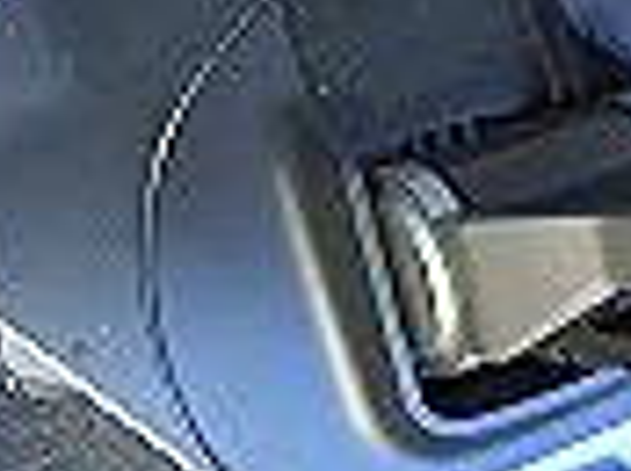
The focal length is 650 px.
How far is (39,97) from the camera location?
14.80 inches

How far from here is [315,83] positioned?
450 mm

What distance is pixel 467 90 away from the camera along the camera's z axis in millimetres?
477

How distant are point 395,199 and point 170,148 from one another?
13.9 cm

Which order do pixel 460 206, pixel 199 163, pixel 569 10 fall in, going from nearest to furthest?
1. pixel 460 206
2. pixel 199 163
3. pixel 569 10

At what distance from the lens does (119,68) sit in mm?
390

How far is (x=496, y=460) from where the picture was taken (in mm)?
434

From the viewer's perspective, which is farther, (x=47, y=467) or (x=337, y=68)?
(x=47, y=467)

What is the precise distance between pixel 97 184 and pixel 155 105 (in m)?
0.060

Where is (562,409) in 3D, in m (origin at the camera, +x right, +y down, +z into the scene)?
(0.167, 0.119, 0.444)

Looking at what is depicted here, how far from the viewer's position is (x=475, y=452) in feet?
1.406

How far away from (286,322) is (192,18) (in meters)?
0.196

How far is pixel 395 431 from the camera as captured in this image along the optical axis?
412mm

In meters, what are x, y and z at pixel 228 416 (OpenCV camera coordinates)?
(-0.054, 0.112, 0.393)

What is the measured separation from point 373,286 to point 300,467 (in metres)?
0.126

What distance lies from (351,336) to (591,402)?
18.2 centimetres

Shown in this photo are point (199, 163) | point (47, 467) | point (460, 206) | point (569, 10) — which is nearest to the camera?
point (460, 206)

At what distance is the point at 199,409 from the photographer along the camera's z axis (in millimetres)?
390

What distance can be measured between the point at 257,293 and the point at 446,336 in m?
0.118

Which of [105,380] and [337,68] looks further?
[337,68]

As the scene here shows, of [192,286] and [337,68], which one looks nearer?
[192,286]

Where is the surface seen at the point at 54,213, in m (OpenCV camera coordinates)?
(-0.154, -0.013, 0.375)

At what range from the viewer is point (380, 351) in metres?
0.399
